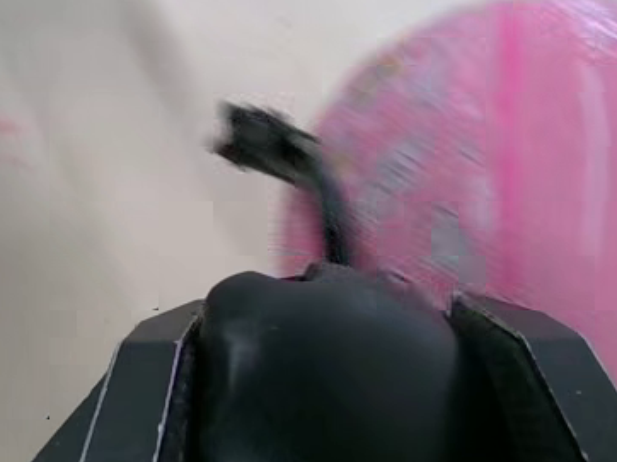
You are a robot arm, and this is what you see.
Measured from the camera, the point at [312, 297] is 81 mm away.
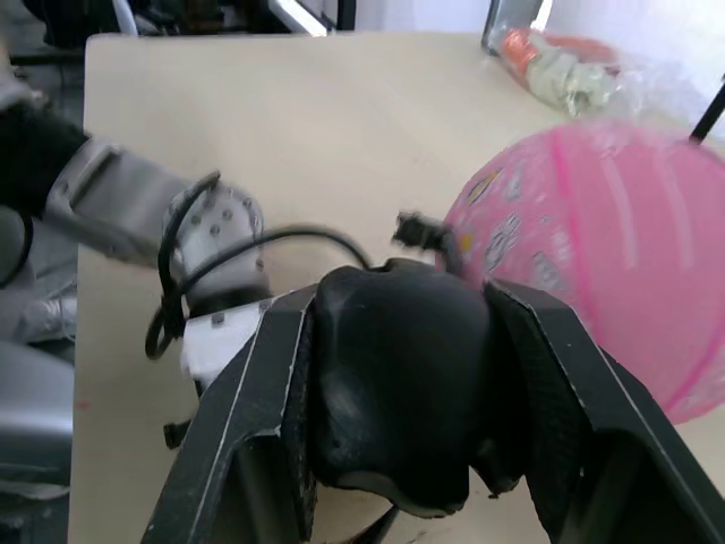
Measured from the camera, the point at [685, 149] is 210 mm away.
